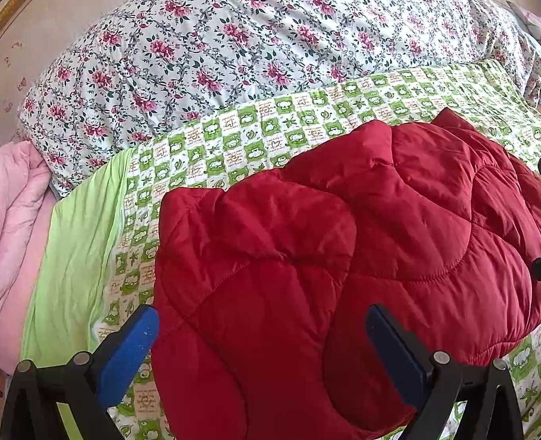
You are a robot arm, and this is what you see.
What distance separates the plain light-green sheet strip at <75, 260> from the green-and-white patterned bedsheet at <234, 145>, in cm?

It's about 42.9 centimeters.

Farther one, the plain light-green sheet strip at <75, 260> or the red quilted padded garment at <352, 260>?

That would be the plain light-green sheet strip.

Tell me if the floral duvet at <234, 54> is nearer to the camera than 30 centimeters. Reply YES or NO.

NO

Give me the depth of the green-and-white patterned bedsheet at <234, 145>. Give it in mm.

It's 460 millimeters away.

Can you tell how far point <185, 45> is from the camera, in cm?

It's roughly 36.4 centimeters from the lens.

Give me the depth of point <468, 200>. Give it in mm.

173 millimeters or so.

